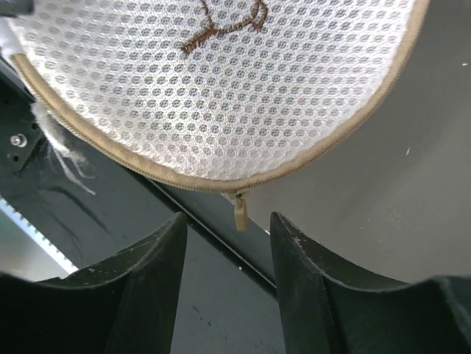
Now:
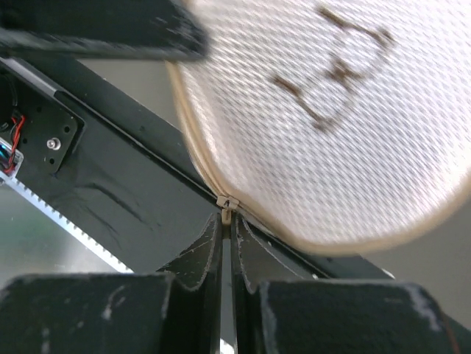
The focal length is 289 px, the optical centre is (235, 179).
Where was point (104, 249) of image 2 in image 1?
[65, 258]
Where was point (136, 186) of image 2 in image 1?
[104, 194]
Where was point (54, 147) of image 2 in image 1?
[19, 144]
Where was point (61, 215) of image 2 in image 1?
[22, 217]
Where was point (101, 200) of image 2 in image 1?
[65, 205]
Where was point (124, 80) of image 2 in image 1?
hidden
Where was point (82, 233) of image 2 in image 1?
[43, 238]
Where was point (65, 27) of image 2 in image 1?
out of view
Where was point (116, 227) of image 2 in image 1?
[79, 235]
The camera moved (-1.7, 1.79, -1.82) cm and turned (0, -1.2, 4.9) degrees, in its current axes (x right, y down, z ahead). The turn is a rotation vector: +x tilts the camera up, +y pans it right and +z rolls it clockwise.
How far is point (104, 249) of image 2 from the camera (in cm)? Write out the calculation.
In image 1: (65, 258)
Lens distortion: small
Without the rotation = (65, 258) rotated by (0, 1.2, -4.9) degrees = (80, 271)
Disparity in x = 80 - 104 = -24 px
Pixels from centre = 80 - 235 = -155 px
Depth = (focal length * move right - pixels from centre * move ahead) / disparity = (289 * (-1.7) - (-155) * (-1.82)) / (-24) = (-491.3 - 282.1) / (-24) = -773.4 / (-24) = 32.2 cm
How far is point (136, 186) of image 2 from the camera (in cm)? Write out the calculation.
In image 1: (104, 194)
Lens distortion: small
Without the rotation = (104, 194) rotated by (0, 1.2, -4.9) degrees = (113, 205)
Disparity in x = 113 - 136 = -23 px
Pixels from centre = 113 - 235 = -122 px
Depth = (focal length * move right - pixels from centre * move ahead) / disparity = (289 * (-1.7) - (-122) * (-1.82)) / (-23) = (-491.3 - 222.04) / (-23) = -713.34 / (-23) = 31.0 cm
